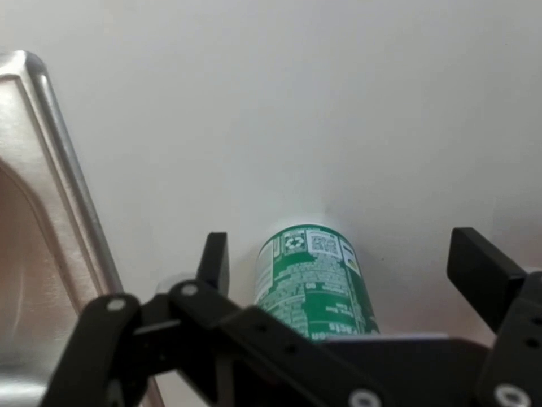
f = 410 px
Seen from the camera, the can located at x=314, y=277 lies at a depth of 18.4 cm.
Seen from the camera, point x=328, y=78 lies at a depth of 19.3 cm.
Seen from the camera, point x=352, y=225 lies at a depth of 23.0 cm.
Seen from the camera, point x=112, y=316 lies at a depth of 10.3 cm.
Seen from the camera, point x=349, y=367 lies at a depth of 7.8 cm.
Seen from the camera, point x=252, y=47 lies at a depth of 18.7 cm.
